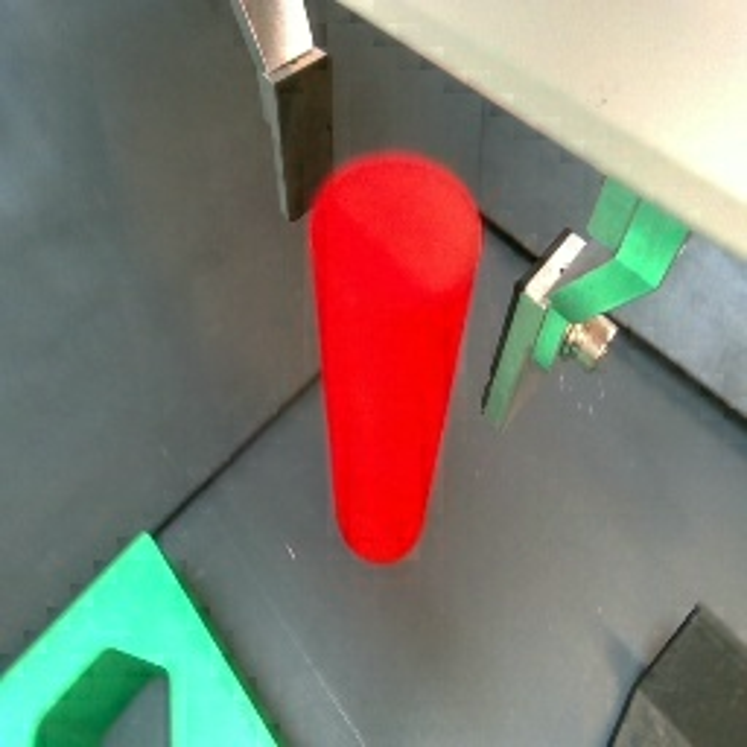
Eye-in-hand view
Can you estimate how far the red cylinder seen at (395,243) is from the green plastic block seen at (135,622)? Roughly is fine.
about 15cm
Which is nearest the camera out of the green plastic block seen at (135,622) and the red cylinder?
the red cylinder
